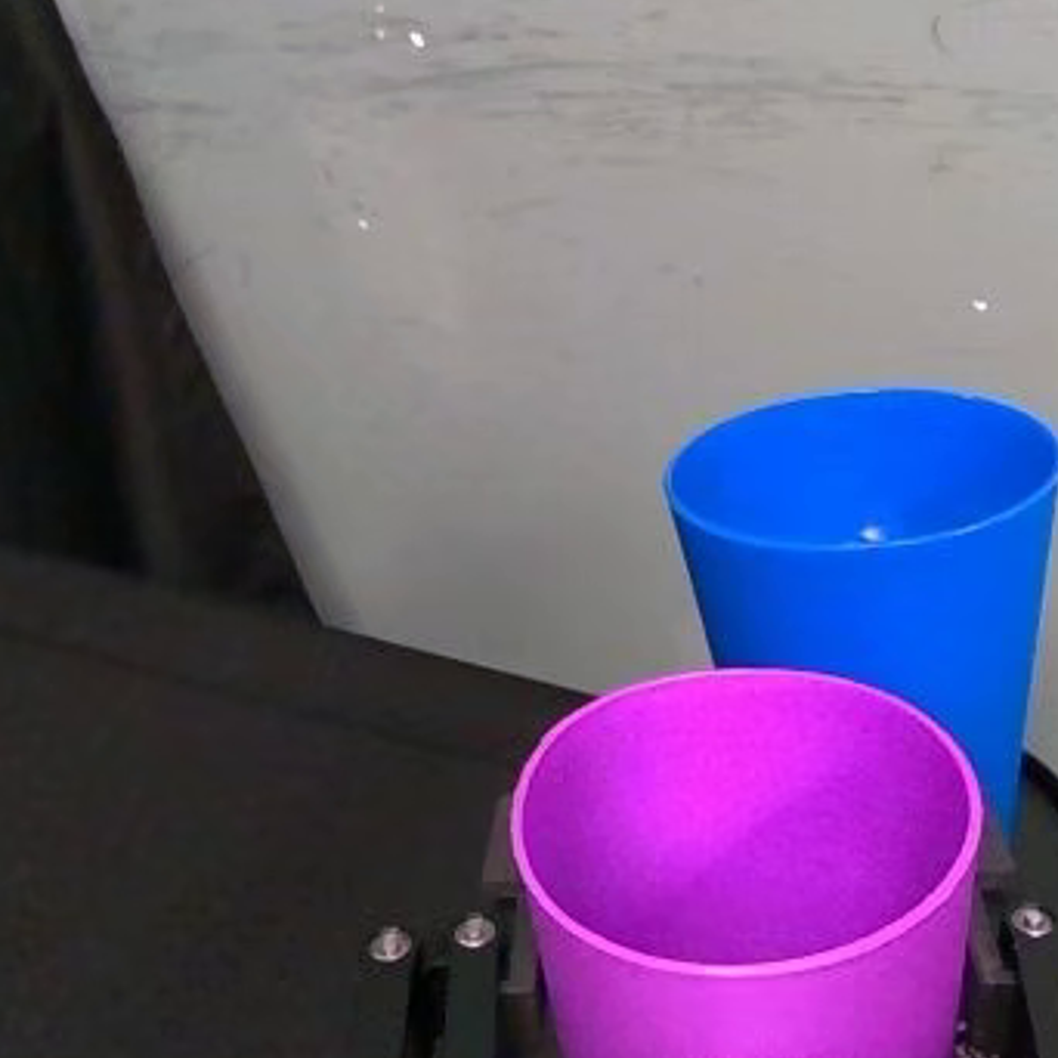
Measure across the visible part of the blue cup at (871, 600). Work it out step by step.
Real size ~ 5.8 cm
Endpoints: (692, 576), (1042, 623)
Apparent size = sqrt((1042 - 692)**2 + (623 - 576)**2) = 353 px
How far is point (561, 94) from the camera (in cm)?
65.7
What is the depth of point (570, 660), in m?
0.887
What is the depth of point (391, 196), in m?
0.763
